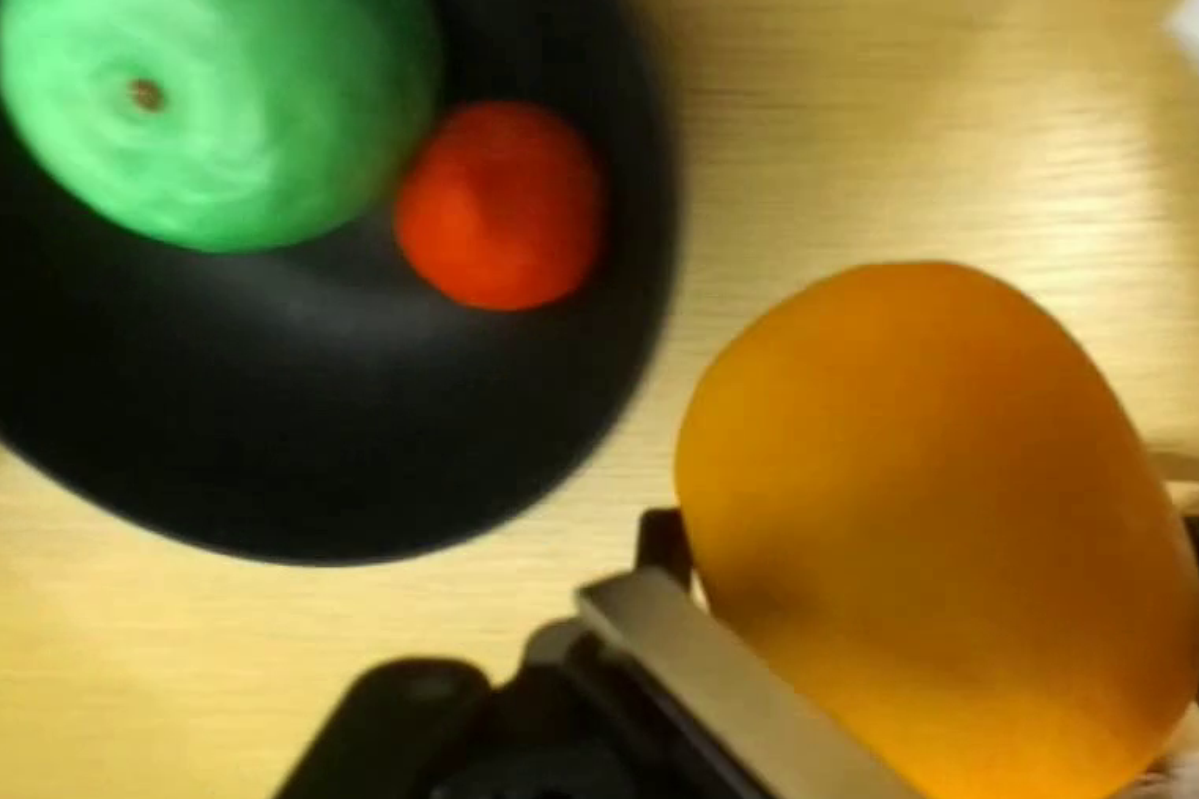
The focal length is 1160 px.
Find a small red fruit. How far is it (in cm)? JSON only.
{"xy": [500, 207], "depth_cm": 22.9}
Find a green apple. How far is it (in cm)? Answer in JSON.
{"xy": [213, 41], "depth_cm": 19.7}
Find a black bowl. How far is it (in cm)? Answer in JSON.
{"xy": [262, 405], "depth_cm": 28.5}
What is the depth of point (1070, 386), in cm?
13.8
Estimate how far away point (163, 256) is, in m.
0.278
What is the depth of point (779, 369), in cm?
13.9
